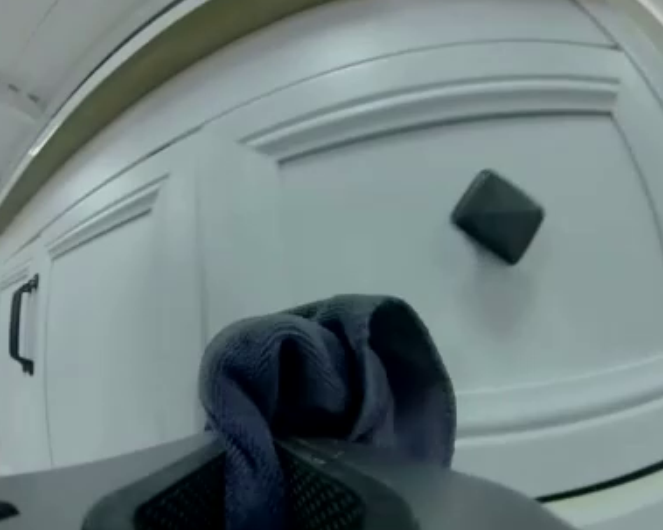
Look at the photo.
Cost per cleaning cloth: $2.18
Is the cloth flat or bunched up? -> Bunched up
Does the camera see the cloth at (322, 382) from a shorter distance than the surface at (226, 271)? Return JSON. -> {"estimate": true}
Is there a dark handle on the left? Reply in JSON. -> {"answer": "yes"}
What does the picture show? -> A gripper holds a dark bluish cloth in front of white panelled cabinetry with dark hardware.
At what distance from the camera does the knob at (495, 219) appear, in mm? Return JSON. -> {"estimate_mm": 100}
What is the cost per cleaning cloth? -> Each cleaning cloth costs $2.18.
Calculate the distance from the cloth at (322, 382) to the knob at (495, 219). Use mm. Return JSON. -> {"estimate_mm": 90}
